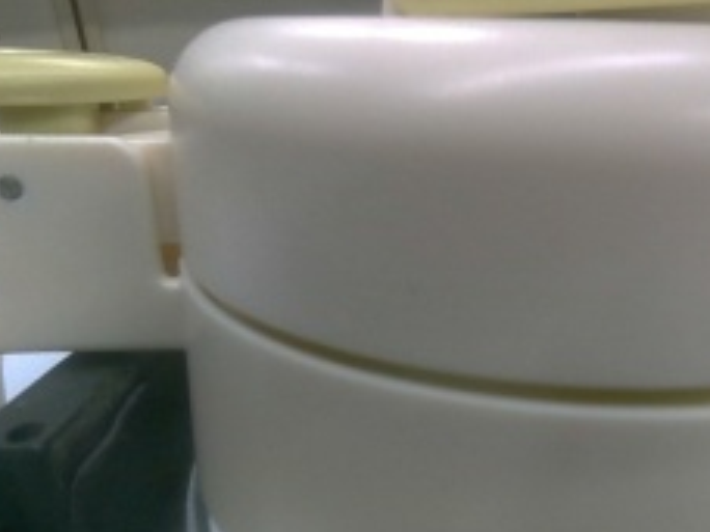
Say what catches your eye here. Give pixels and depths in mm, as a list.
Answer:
- cream lid [583, 210]: 38 mm

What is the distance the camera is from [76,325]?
2.86 inches

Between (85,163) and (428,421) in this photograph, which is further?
(85,163)

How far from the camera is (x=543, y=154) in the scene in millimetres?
38

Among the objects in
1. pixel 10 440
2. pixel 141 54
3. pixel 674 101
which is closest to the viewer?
pixel 674 101

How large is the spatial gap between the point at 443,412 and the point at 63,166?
0.044m

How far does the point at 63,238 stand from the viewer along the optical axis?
6.9 cm

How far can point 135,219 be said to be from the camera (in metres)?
0.067

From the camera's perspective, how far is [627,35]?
3.9 centimetres

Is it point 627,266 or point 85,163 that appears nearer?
point 627,266

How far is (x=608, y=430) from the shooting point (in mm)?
41

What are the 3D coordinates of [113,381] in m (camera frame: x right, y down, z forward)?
(-0.023, 0.011, 0.070)

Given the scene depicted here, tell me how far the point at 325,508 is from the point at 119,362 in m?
0.030

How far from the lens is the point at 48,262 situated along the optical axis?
2.79 inches

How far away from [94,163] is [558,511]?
0.051 m

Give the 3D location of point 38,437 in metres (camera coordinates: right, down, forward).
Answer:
(-0.026, 0.015, 0.062)

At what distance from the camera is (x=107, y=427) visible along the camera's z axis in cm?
6.6
